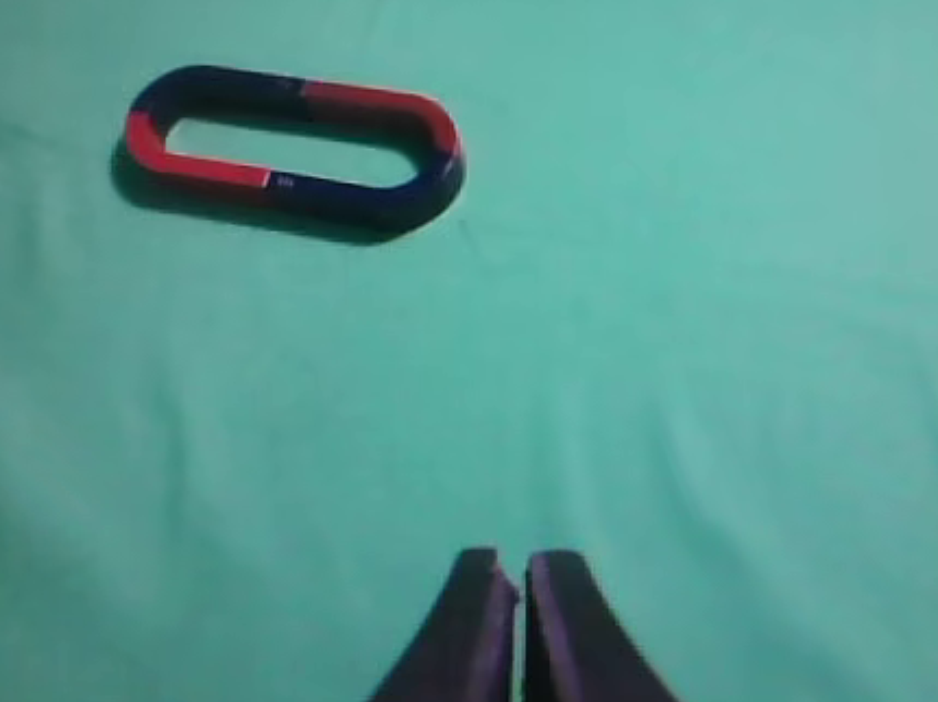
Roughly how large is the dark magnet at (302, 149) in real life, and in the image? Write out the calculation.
Real size ≈ 15.4 cm
Edge pixels: (125, 126), (462, 171)
Apparent size = √((462 − 125)² + (171 − 126)²) = 340 px
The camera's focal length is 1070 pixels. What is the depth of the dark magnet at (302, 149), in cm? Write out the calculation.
Depth = focal length × real size ÷ apparent size = 1070 × 15.4 ÷ 340 = 48.5 cm
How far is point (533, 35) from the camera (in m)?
0.504
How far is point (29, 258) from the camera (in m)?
0.470
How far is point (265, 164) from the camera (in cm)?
49.1
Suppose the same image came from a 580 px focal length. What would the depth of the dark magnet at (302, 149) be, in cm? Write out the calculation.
Depth = focal length × real size ÷ apparent size = 580 × 15.4 ÷ 340 = 26.3 cm
